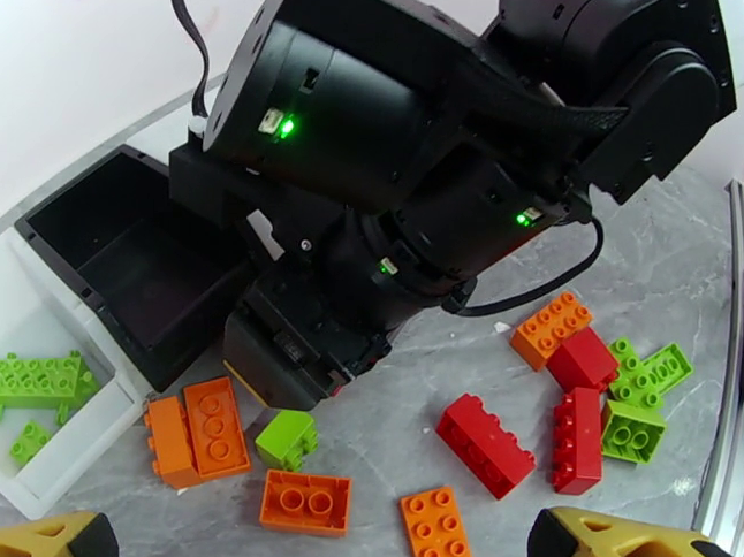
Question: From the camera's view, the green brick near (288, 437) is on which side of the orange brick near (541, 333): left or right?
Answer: Left.

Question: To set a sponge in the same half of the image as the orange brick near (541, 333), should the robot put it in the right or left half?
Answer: Right.

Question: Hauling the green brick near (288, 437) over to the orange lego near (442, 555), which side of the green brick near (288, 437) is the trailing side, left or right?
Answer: Left.

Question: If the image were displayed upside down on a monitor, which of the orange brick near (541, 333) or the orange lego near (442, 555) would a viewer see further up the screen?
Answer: The orange lego.

